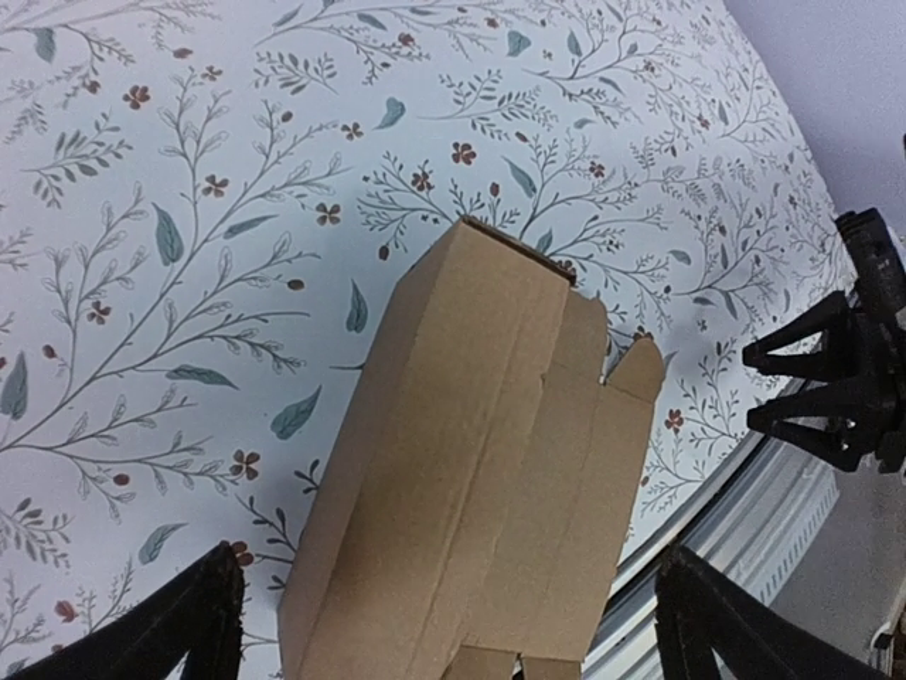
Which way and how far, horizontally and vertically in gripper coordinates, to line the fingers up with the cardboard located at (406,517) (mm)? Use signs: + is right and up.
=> (-13, -24)
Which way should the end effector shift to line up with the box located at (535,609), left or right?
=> right
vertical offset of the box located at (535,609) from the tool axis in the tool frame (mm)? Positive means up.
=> -162
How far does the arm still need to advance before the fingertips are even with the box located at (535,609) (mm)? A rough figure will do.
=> 94
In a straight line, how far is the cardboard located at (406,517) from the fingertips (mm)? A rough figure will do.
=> 50
